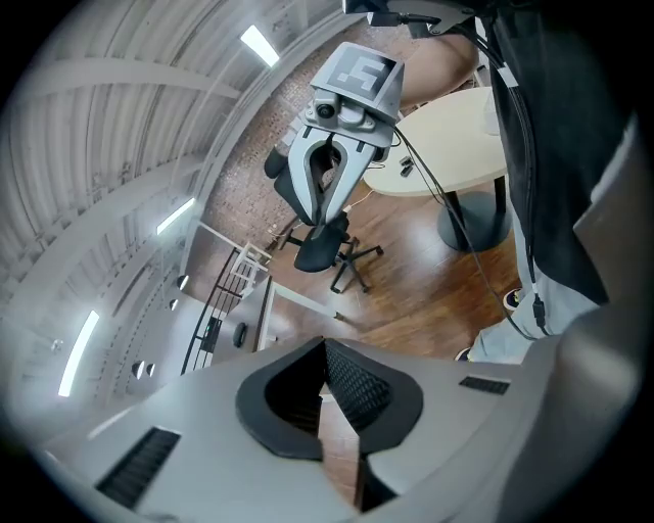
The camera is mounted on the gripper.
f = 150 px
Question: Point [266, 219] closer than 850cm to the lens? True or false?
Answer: true

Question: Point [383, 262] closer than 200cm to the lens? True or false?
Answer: true

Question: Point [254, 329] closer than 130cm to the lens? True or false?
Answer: true

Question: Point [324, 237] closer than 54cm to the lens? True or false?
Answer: false

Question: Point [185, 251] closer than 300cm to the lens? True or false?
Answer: false

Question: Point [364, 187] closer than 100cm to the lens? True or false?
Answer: false

